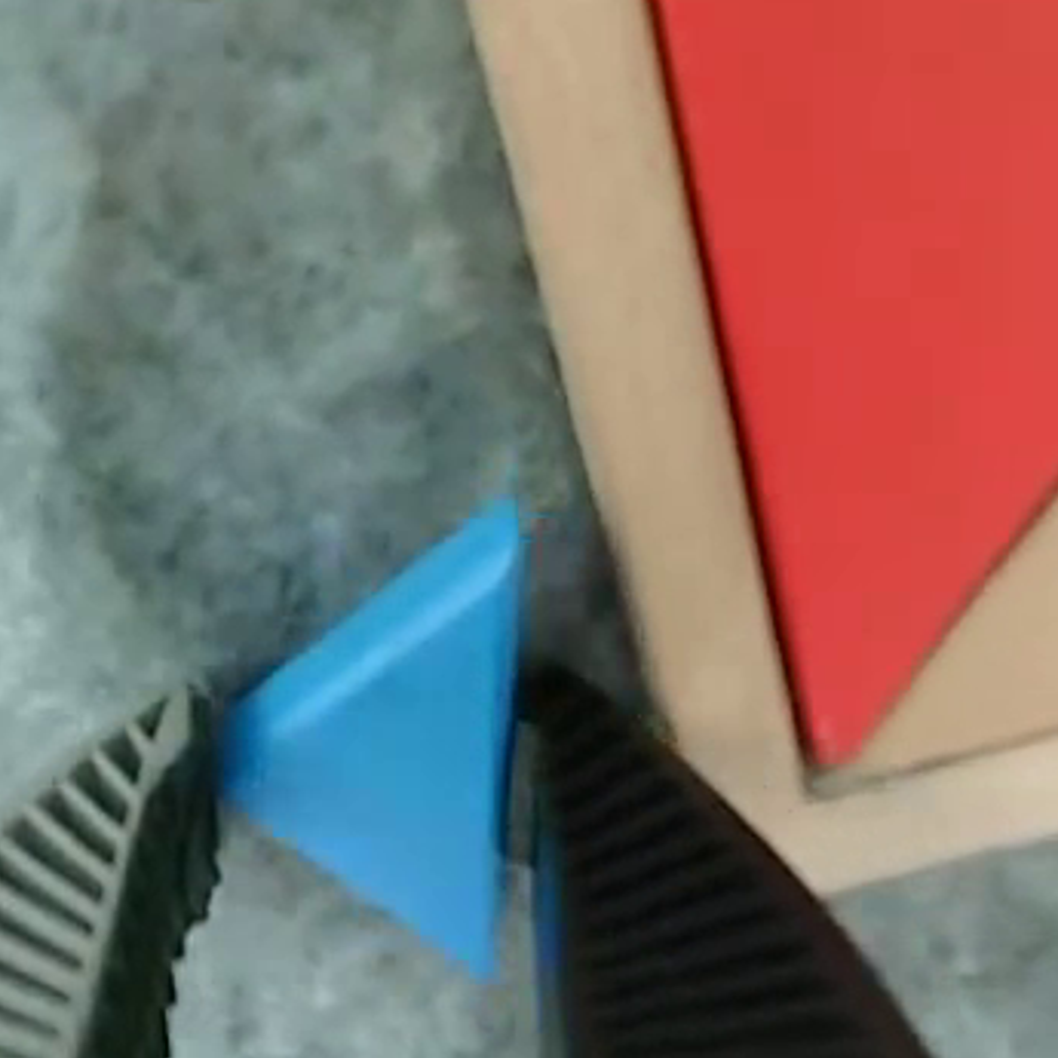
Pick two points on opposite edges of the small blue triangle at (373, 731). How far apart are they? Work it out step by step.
Physical span ≈ 2.5 cm
Opposite edges: (226, 722), (511, 740)
Apparent span = √((511 − 226)² + (740 − 722)²) = 286 px
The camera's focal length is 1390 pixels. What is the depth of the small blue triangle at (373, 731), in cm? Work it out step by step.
Distance = focal length × physical span ÷ apparent span = 1390 × 2.5 ÷ 286 = 12.2 cm
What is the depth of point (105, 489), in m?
0.115
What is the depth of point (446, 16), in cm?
9.5
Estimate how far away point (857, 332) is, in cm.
9.8
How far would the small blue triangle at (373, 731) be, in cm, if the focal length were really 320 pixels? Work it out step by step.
Distance = focal length × physical span ÷ apparent span = 320 × 2.5 ÷ 286 = 2.8 cm
